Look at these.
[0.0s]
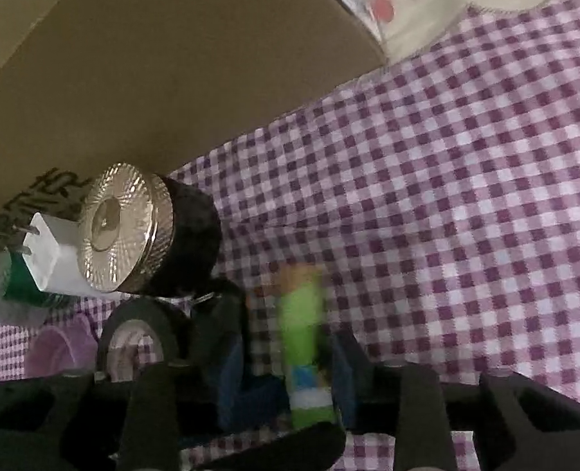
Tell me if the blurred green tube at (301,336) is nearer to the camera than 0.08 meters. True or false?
False
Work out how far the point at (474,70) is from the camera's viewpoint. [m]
0.158
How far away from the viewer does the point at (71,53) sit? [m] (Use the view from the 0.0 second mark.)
0.142
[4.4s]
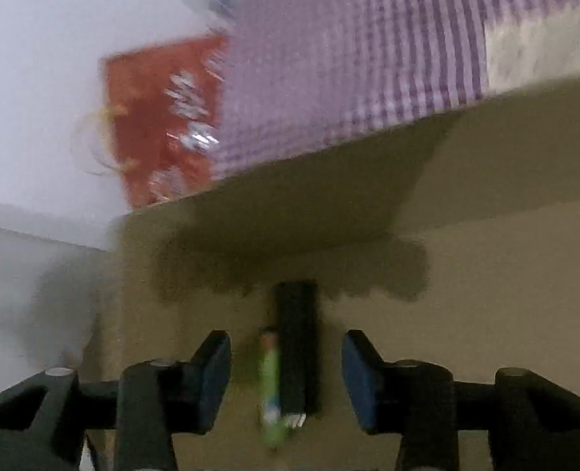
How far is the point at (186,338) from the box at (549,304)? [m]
0.190
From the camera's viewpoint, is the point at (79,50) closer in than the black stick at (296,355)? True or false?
False
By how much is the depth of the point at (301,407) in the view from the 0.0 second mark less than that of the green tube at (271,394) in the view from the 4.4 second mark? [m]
0.119
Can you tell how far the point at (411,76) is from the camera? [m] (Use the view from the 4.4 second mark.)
0.275
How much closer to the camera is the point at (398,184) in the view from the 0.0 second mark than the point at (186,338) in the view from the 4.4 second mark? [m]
0.088
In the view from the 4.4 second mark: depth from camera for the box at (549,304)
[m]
0.210
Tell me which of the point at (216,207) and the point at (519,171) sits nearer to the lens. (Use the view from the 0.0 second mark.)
point at (519,171)
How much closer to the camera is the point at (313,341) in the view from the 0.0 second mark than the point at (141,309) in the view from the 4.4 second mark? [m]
0.076
